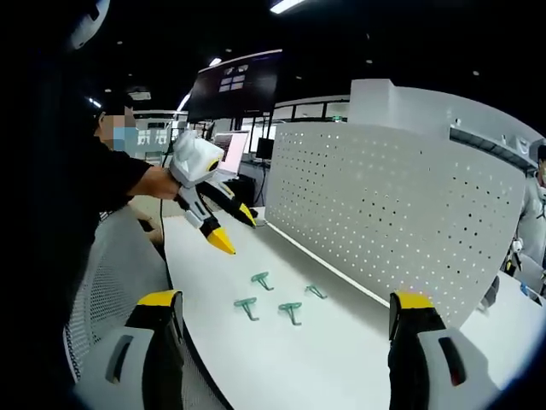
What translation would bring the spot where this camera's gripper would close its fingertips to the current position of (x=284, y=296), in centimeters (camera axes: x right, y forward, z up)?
(-0.5, 21.5, -12.5)

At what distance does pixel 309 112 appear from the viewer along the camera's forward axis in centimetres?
418.7

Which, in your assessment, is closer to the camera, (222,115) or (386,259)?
(386,259)

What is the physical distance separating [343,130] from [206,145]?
1.017 ft

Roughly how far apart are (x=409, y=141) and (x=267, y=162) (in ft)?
8.87

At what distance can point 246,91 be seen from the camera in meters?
0.70

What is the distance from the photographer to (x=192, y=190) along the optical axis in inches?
10.38

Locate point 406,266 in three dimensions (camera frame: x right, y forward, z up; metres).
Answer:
(0.253, 0.290, -0.117)

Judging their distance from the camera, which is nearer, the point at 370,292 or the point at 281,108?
the point at 370,292

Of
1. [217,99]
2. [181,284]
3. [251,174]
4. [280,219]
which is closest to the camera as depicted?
[181,284]

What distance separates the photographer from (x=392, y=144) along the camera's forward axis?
0.30m

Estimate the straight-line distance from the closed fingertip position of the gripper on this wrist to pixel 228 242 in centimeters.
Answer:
16.9

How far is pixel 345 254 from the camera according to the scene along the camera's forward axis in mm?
417

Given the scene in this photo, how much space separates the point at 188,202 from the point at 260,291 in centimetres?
22.8

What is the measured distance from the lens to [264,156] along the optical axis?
2870 mm

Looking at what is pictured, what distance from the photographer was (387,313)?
29.9 cm

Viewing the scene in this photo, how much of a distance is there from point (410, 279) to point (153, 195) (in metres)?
0.52

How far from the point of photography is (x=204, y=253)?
1.439 ft

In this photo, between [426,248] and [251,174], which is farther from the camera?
[251,174]

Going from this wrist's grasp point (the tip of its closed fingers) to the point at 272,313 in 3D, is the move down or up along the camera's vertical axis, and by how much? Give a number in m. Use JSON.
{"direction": "down", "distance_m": 0.137}

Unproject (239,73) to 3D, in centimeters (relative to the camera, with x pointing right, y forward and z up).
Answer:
(-20.8, 69.0, 67.1)

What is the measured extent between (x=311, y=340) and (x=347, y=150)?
396 millimetres

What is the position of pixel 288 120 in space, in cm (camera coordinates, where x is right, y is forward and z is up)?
(21.2, 482.3, 259.3)

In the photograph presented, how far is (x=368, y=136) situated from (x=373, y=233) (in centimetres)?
21.1

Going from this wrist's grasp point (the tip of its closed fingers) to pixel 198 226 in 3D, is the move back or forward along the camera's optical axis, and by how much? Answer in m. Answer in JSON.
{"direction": "forward", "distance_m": 0.124}

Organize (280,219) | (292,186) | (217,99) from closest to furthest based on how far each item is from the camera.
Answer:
(292,186), (280,219), (217,99)

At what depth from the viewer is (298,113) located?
14.709ft
